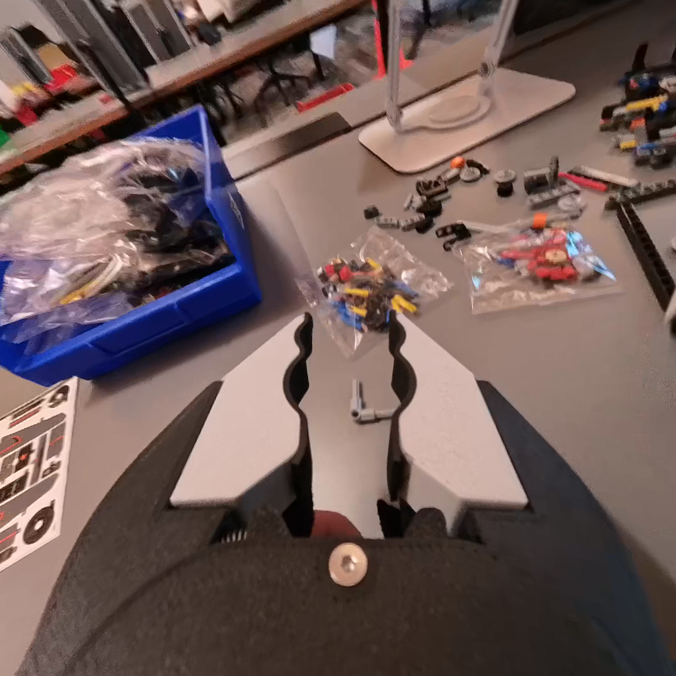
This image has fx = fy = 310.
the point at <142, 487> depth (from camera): 6 centimeters
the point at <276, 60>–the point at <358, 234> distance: 534 centimeters
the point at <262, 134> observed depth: 59 centimeters
